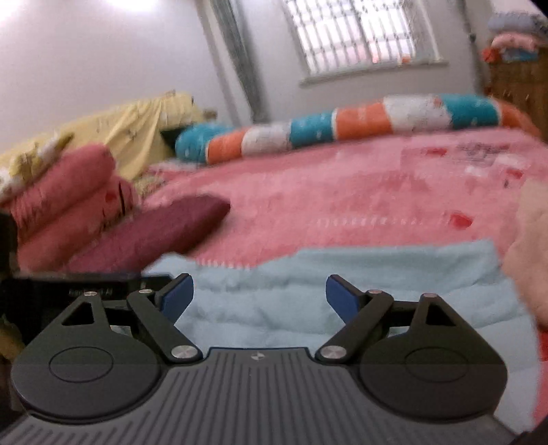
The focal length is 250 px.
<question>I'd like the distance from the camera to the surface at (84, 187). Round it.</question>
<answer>56 cm</answer>
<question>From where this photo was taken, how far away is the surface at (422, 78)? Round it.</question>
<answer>152 cm</answer>
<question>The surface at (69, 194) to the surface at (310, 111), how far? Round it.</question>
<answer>197 cm</answer>
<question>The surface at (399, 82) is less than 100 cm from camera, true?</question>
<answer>no</answer>
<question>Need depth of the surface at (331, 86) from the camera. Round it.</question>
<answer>186 cm</answer>
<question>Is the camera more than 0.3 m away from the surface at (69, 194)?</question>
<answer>yes</answer>
